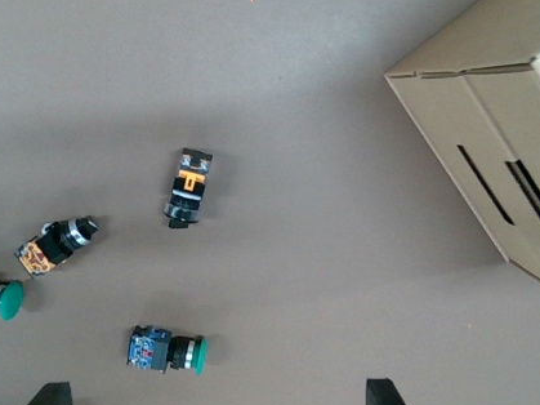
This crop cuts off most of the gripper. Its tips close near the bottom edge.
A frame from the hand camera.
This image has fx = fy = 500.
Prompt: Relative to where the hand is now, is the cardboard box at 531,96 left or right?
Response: Right

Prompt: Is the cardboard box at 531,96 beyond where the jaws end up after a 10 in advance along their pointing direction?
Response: No

